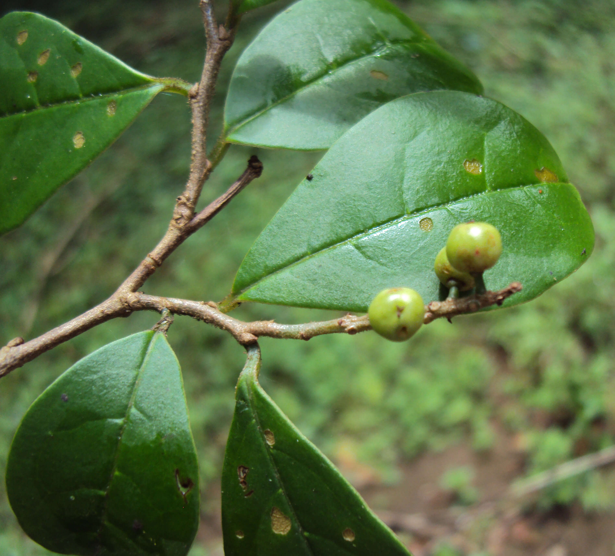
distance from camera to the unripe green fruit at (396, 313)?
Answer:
3.2in, roughly.
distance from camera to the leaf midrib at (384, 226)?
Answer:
3.8in, roughly.
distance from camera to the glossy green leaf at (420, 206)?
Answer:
3.8in, roughly.
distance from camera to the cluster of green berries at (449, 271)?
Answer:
3.4in, roughly.
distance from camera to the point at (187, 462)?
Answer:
3.6in, roughly.
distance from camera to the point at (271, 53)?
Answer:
4.3in, roughly.
